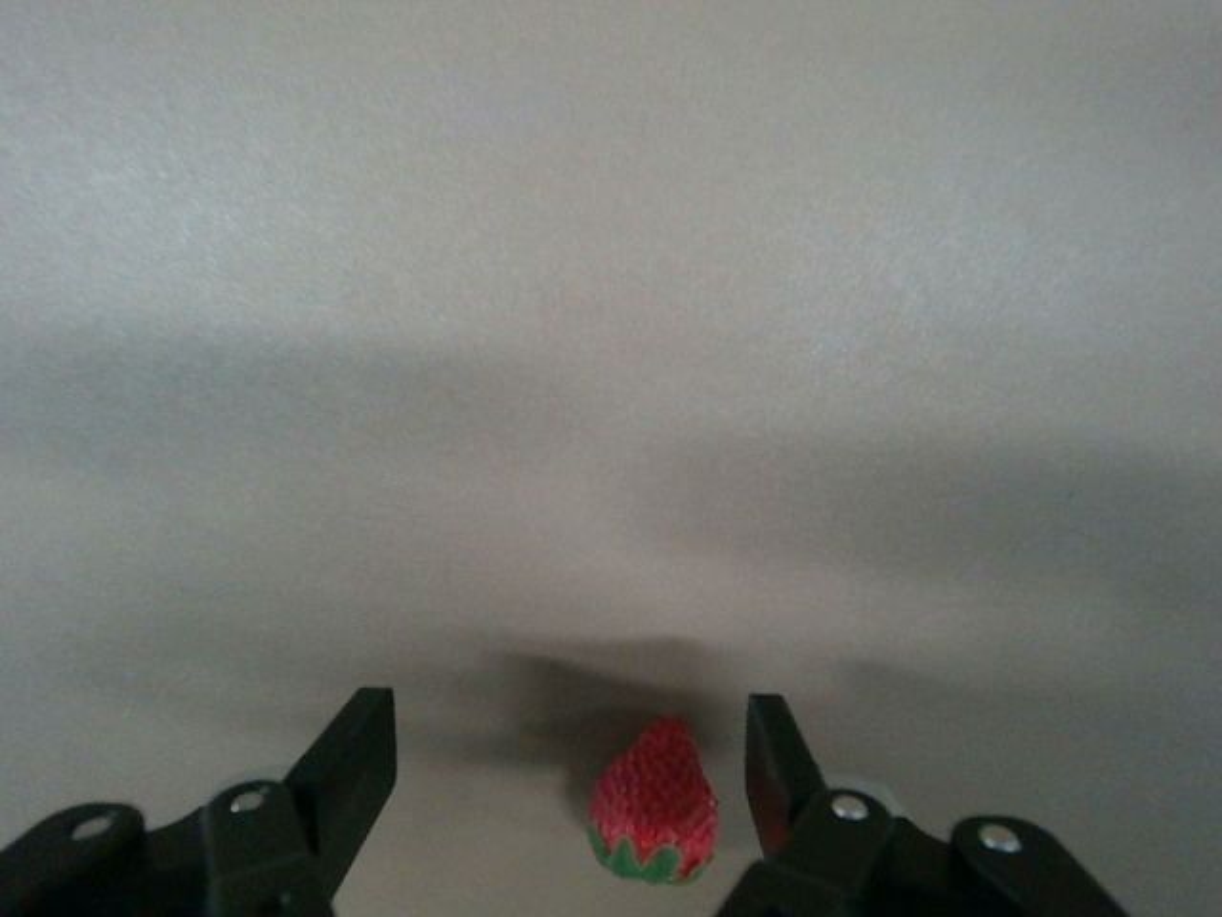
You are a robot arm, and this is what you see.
Operator: To pick up the strawberry, how wide is it across?
Robot: The real-world width of the strawberry is close to 1.1in.
Operator: From this vantage point, how far off is the strawberry?
Robot: The distance from the camera to the strawberry is 6.5in.
